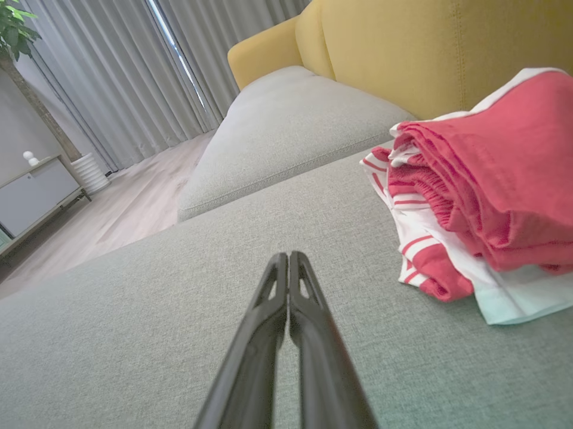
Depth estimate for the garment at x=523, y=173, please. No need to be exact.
0.15 m
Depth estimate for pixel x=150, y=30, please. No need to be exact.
3.18 m
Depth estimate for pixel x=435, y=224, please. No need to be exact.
0.20 m
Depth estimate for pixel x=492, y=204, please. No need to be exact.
0.14 m
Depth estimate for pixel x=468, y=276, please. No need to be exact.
0.16 m
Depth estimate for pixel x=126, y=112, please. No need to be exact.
3.51 m
